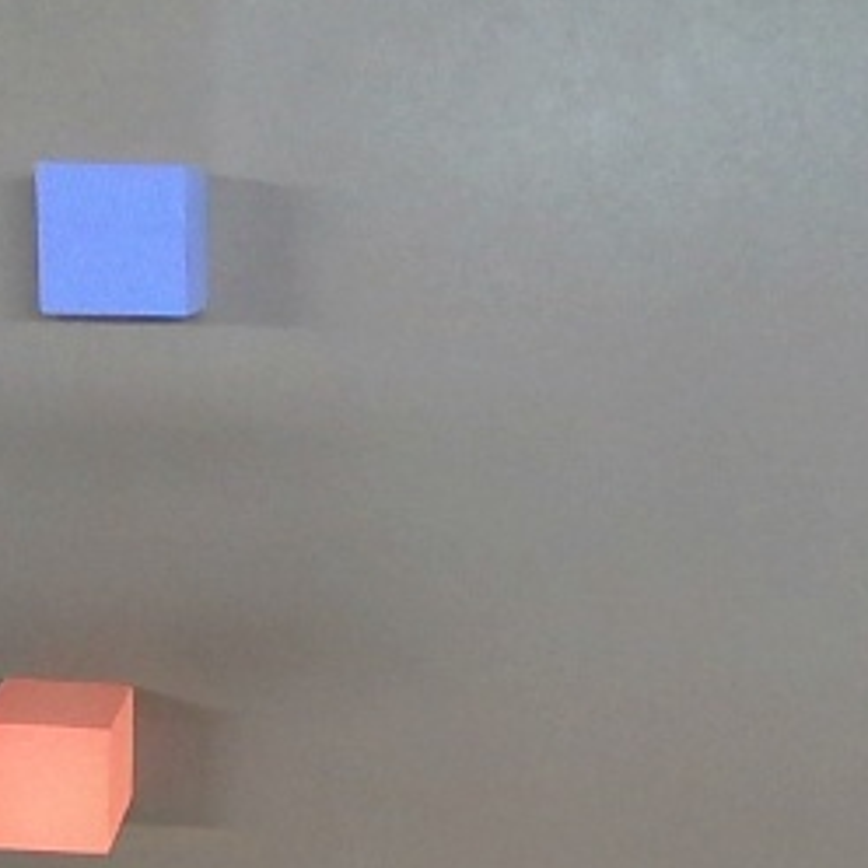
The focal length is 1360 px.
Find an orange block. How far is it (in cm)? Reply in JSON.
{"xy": [54, 743], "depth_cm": 60.4}
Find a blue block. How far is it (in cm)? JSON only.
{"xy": [117, 225], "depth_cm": 54.6}
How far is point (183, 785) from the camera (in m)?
0.671
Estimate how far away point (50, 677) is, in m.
0.655
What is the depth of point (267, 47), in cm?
58.6
